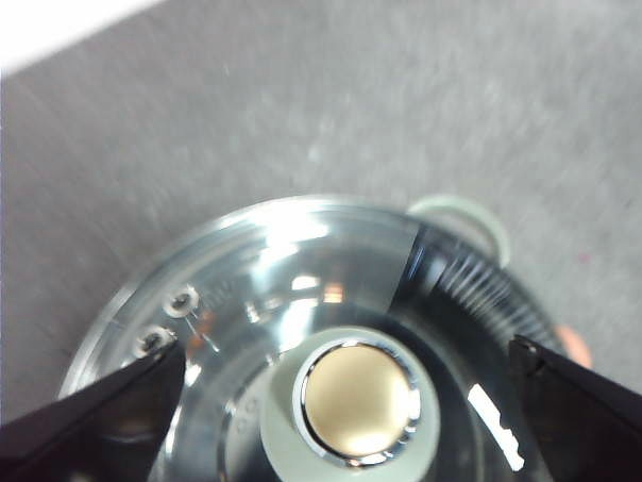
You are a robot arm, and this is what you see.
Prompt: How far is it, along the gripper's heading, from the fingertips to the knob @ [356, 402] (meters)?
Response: Around 0.029 m

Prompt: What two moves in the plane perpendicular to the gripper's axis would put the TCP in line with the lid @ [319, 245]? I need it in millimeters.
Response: 17 mm to the left, then 20 mm down

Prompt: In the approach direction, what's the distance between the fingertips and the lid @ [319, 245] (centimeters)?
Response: Around 14.9 cm

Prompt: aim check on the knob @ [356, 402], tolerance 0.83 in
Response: No

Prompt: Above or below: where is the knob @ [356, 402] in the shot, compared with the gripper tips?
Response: Below

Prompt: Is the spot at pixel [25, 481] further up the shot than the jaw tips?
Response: No

